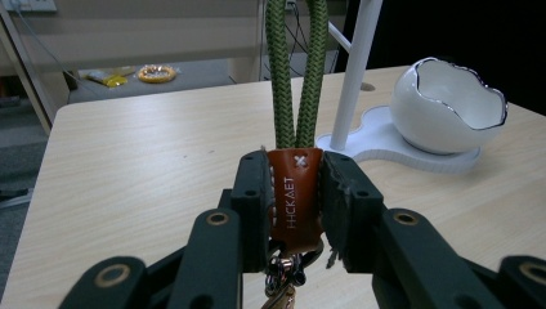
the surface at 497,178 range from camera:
0.372 meters
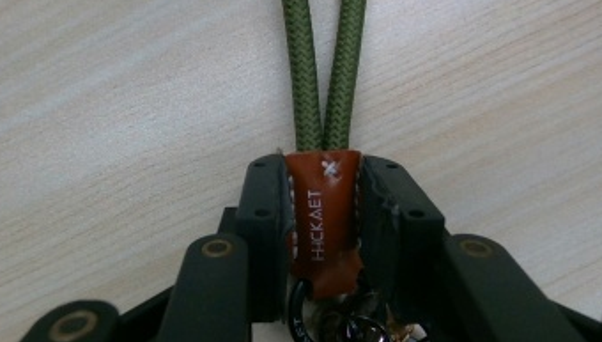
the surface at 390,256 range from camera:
0.081 meters
